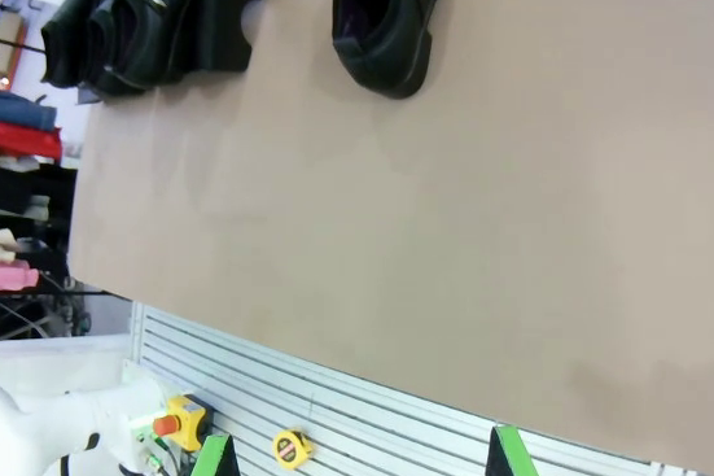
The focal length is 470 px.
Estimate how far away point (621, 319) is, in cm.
34.4
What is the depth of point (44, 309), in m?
2.985
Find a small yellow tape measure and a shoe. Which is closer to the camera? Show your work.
Small yellow tape measure: pixel (293, 449), depth ≈ 69.6 cm
Shoe: pixel (382, 40), depth ≈ 36.9 cm
Compare the depths: 36.9 < 69.6
Answer: shoe
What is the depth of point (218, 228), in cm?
59.9
